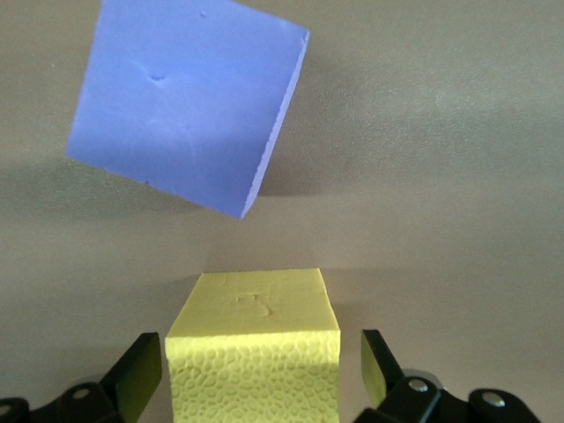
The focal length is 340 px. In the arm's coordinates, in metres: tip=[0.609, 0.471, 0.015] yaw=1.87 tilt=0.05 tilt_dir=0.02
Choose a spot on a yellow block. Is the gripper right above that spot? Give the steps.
Yellow block: pixel (253, 339)
Where the gripper would land: (261, 337)
Offset right in the picture ≈ 0.001 m
Offset up in the picture ≈ 0.024 m
Picture right, in the arm's axes = (cos(yaw), sin(yaw)) = (cos(1.87), sin(1.87)) = (-0.295, 0.956)
Picture up, in the arm's axes = (-sin(yaw), cos(yaw)) = (-0.956, -0.295)
Move = offset right · picture right + offset up · picture up = 0.001 · (-0.295, 0.956) + 0.024 · (-0.956, -0.295) = (-0.023, -0.006) m
New position = tip + move = (0.609, 0.471) + (-0.023, -0.006) = (0.586, 0.465) m
Distance to move = √((-0.023)² + (-0.006)²) = 0.024 m
Lined up (within 0.02 m)? 0.024 ≥ 0.02, so no
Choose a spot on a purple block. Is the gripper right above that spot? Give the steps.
Purple block: pixel (190, 79)
Where the gripper would land: (261, 337)
Offset right in the picture ≈ -0.015 m
Offset up in the picture ≈ 0.108 m
Picture right, in the arm's axes = (cos(yaw), sin(yaw)) = (cos(1.87), sin(1.87)) = (-0.295, 0.956)
Picture up, in the arm's axes = (-sin(yaw), cos(yaw)) = (-0.956, -0.295)
Move = offset right · picture right + offset up · picture up = -0.015 · (-0.295, 0.956) + 0.108 · (-0.956, -0.295) = (-0.099, -0.046) m
New position = tip + move = (0.609, 0.471) + (-0.099, -0.046) = (0.510, 0.425) m
Distance to move = √((-0.099)² + (-0.046)²) = 0.109 m
Lined up (within 0.02 m)? 0.109 ≥ 0.02, so no
